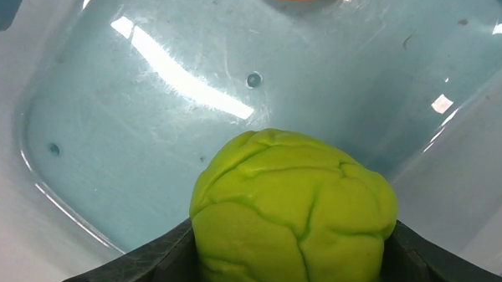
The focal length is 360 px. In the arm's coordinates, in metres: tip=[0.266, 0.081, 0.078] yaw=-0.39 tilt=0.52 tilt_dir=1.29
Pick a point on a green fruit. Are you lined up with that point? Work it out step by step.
Green fruit: pixel (293, 197)
Where the gripper would land: (294, 215)
Offset right in the image: about 0.003 m
Offset up in the image: about 0.026 m
Image right, in the arm's axes = (cos(yaw), sin(yaw)) = (cos(-0.39), sin(-0.39)) = (0.925, -0.380)
Image up, in the arm's axes = (-sin(yaw), cos(yaw)) = (0.380, 0.925)
Move = offset right * image right + offset up * image up = 0.003 * (0.925, -0.380) + 0.026 * (0.380, 0.925) = (0.013, 0.023) m
Target = tip + move = (0.266, 0.081) + (0.013, 0.023) = (0.279, 0.104) m
Length of the move = sqrt(0.013^2 + 0.023^2) = 0.026 m
Lined up (within 0.02 m)? 0.026 >= 0.02, so no
